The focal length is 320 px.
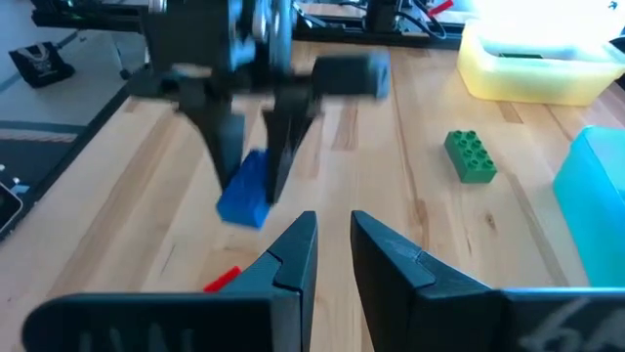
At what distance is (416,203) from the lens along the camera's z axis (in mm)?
320

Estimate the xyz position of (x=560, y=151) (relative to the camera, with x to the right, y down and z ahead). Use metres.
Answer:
(0.299, -0.028, 0.379)

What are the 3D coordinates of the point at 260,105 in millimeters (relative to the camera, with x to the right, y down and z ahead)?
(-69, -93, 431)

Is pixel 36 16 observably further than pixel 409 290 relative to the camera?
Yes

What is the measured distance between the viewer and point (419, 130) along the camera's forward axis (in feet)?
1.316

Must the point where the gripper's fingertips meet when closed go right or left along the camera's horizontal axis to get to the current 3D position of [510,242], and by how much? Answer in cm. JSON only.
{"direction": "right", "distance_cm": 17.2}

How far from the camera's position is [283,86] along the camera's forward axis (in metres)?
0.208

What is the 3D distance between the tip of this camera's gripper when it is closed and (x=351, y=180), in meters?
0.234

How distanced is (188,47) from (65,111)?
2.078 m

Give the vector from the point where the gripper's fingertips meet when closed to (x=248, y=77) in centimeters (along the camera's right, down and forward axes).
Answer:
(-5.3, -8.3, 10.5)

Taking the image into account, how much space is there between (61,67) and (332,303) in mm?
2431

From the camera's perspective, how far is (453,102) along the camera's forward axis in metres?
0.446

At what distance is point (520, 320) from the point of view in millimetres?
36

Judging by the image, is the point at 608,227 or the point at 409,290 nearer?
the point at 409,290

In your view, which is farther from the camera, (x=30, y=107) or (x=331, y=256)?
(x=30, y=107)

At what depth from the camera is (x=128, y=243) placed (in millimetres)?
281

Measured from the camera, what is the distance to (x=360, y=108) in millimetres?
432

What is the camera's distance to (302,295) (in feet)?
0.198

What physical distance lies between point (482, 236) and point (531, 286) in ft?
0.178

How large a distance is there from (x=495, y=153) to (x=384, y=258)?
1.195 ft

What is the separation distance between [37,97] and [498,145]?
2.377 meters

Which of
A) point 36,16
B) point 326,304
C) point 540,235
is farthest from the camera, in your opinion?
point 36,16

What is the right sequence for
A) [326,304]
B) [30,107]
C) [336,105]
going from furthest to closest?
[30,107]
[336,105]
[326,304]

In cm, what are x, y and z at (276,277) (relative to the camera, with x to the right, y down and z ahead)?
(-0.7, 2.1, 6.4)

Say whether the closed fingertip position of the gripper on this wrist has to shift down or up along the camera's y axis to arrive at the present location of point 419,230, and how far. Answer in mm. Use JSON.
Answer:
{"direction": "down", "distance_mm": 34}

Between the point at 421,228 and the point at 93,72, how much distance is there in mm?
2403

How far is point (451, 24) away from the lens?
56.8 cm
